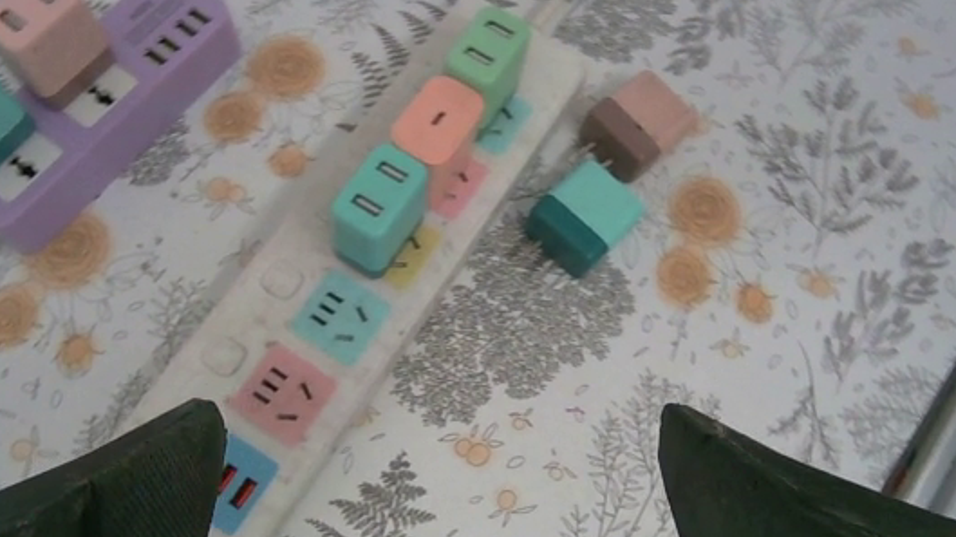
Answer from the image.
> Measure the sideways offset of the white power strip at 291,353 from the jaws. Give it in cm. Just the number. Count left as positive.
6.3
> After going 5cm forward, am I still short of the white power strip? Yes or no?
Yes.
> How far is the pink socket at 44,28 beyond where the jaws currently end, along the gripper axis (cm)? Just the number.
20.1
> gripper has to go right for the pink socket at 44,28? Yes or no?
No.
